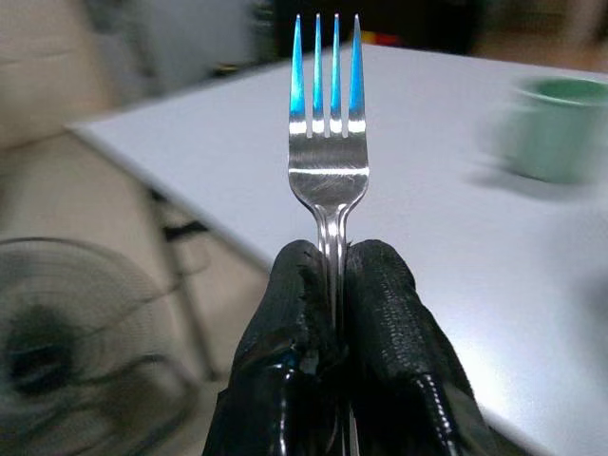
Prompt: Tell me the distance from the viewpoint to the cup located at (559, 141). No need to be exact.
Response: Roughly 34cm.

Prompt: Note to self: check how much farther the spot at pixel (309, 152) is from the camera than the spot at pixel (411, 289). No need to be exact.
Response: by 5cm

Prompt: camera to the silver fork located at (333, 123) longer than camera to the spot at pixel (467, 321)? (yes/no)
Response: no

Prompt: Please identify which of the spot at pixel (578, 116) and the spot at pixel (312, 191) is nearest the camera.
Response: Pretty sure it's the spot at pixel (312, 191).

